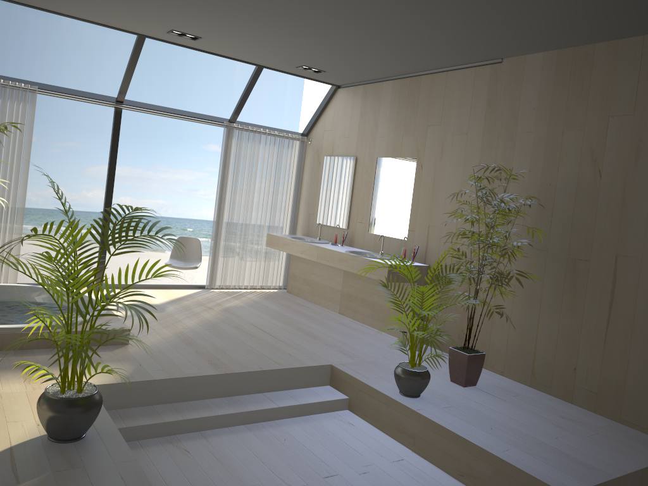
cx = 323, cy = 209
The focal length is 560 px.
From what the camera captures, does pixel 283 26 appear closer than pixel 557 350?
No

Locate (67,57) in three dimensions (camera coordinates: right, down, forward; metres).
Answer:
(-6.99, -4.14, 15.25)

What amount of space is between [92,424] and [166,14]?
3.51 meters

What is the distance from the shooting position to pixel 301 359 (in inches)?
179

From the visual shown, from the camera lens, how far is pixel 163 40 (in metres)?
5.84

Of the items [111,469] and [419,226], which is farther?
[419,226]

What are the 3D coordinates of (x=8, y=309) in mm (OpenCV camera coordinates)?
(-2778, 878, 4934)

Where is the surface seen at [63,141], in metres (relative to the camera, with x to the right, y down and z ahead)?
(-7.14, -1.86, 15.37)

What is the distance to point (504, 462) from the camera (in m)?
3.11

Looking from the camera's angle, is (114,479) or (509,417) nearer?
(114,479)

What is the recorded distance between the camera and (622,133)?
409 cm

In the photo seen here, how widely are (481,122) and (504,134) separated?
0.96ft

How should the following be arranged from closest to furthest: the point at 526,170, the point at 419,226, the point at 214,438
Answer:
the point at 214,438, the point at 526,170, the point at 419,226

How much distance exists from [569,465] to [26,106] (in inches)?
222

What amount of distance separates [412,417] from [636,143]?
2.49 meters

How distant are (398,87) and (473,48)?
142cm

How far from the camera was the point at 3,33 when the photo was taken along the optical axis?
14339 mm

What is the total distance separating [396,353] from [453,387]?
2.82 feet

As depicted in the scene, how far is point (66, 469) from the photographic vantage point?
2480mm

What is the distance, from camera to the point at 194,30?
17.4 ft

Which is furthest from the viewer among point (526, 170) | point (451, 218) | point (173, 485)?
point (451, 218)

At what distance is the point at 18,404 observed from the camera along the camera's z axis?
3.08 meters

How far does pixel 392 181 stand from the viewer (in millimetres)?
6147
